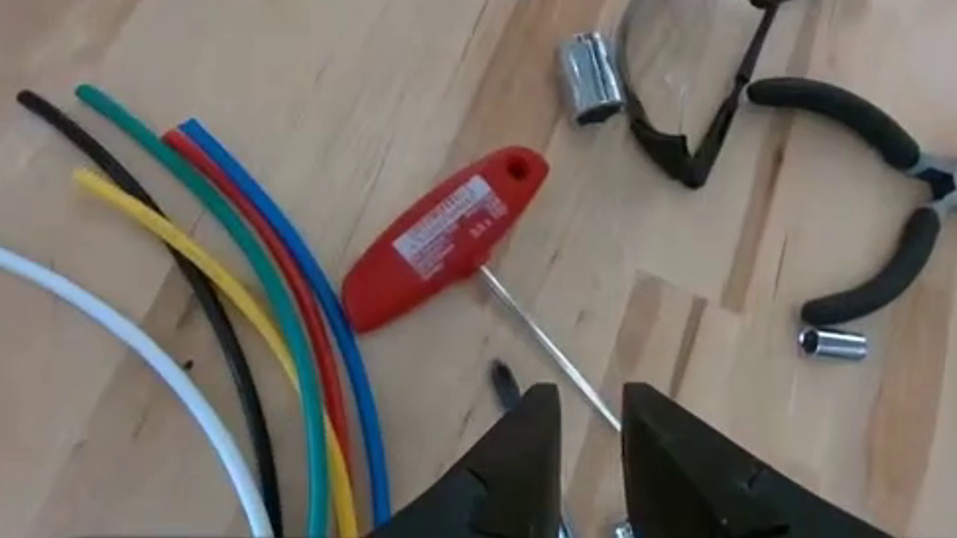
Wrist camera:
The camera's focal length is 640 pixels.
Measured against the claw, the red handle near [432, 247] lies left.
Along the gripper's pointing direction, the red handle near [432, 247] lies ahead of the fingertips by 82 mm.
